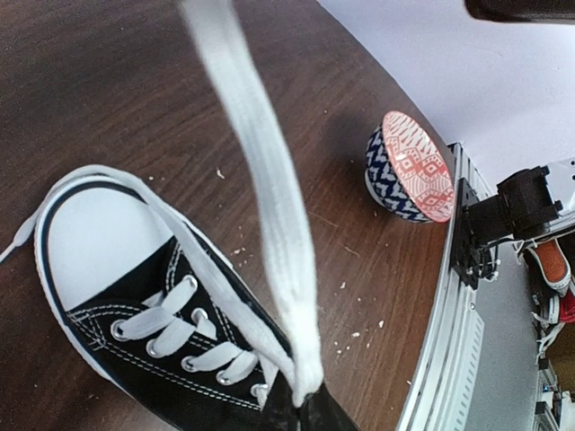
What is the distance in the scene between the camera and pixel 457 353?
11.80 inches

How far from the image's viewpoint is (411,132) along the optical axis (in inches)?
11.82

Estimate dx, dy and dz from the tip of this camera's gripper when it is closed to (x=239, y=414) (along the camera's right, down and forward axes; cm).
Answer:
(-2.8, 3.8, 3.0)

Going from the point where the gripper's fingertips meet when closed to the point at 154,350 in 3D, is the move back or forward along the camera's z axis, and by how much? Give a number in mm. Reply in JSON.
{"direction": "forward", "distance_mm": 18}

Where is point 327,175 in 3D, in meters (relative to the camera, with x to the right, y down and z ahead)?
(0.029, -0.044, 0.268)

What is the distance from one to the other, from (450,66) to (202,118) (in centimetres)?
45.7

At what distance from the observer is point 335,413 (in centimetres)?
6.5

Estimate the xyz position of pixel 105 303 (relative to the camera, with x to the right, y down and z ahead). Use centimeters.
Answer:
(-7.7, 3.2, 10.3)

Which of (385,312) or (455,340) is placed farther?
(455,340)

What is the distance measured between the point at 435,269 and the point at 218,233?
257 millimetres

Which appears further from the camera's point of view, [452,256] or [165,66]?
[452,256]

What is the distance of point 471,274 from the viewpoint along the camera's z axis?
354mm

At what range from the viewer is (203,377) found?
0.389ft

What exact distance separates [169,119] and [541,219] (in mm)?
410

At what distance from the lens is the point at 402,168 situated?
32.0 centimetres

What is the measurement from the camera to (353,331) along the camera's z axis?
225 mm

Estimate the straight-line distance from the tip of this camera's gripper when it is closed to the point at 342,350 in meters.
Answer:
0.132

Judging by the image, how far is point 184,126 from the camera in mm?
199

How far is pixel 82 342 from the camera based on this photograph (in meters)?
0.101

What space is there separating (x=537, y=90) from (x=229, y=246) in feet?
1.921

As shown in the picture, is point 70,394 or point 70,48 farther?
point 70,48

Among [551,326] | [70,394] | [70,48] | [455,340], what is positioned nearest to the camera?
[70,394]

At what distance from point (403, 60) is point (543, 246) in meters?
0.520

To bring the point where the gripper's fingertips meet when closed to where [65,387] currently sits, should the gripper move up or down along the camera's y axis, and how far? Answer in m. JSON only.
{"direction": "down", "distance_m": 0.029}

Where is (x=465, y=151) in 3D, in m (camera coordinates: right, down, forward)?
(0.352, -0.151, 0.544)

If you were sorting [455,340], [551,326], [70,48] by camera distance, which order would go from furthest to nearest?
[551,326] → [455,340] → [70,48]

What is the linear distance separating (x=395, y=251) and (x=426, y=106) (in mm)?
363
